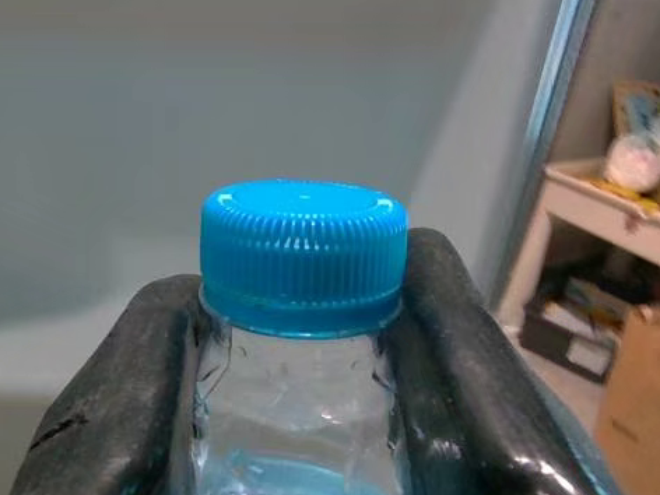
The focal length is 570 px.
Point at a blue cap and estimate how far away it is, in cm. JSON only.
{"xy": [304, 255], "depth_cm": 6.9}
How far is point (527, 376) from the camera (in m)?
0.06
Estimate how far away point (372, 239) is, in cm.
7.1
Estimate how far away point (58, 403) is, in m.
0.07
